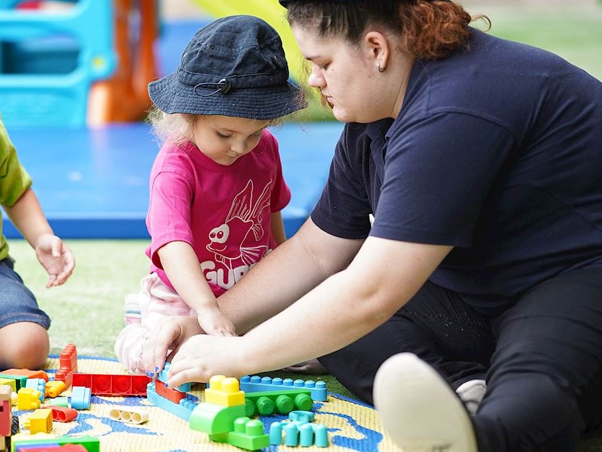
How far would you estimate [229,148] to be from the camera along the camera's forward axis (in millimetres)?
2438

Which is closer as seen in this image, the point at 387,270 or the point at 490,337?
the point at 387,270

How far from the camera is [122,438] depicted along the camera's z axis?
7.11ft

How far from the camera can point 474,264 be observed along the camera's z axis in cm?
218

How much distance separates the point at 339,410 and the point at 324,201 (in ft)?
1.41

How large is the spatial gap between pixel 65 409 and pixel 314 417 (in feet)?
1.54

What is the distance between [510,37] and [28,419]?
493cm

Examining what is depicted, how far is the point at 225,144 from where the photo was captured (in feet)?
7.95

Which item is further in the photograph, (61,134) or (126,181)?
(61,134)

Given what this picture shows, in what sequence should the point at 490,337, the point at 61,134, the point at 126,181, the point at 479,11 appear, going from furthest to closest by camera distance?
the point at 479,11 → the point at 61,134 → the point at 126,181 → the point at 490,337

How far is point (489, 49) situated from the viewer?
2.06 meters

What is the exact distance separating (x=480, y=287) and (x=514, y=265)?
0.09 metres

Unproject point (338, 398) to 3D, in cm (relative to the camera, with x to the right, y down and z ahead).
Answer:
(7, 34, 240)

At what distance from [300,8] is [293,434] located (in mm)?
743

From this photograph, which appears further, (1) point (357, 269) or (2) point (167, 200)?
(2) point (167, 200)

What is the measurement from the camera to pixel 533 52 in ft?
6.93

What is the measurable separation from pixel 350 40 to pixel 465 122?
0.24 meters

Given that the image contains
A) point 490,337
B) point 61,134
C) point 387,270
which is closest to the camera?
point 387,270

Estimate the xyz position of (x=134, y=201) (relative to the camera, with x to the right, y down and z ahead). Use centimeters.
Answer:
(-51, -8, 370)

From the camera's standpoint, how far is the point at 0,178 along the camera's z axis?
271cm

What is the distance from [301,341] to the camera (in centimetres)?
201

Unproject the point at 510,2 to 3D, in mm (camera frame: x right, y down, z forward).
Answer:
(1385, -1480, 8151)

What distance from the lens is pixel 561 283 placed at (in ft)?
6.83
